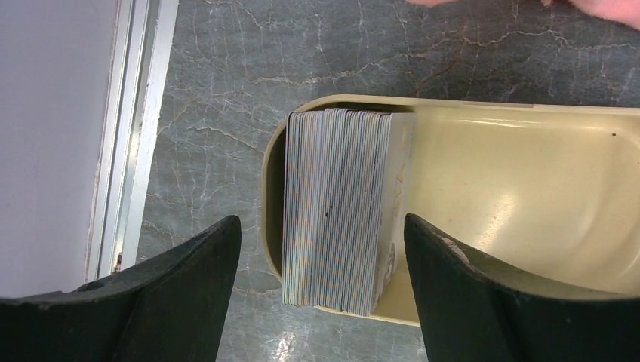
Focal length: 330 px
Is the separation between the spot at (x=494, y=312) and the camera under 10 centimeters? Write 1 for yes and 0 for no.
1
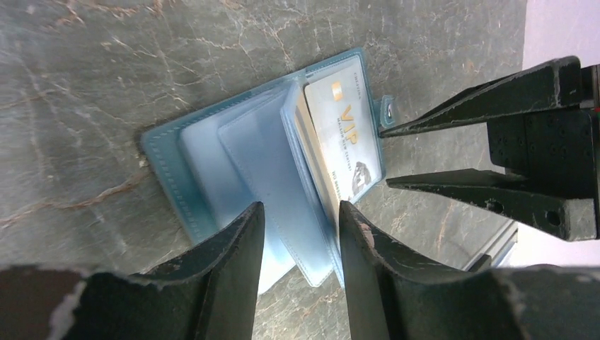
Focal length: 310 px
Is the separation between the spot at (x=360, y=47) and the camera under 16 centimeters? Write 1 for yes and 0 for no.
0
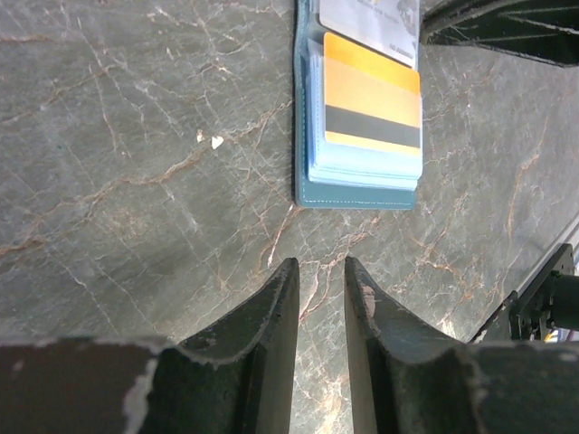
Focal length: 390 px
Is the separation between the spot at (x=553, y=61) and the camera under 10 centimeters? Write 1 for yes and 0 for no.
0
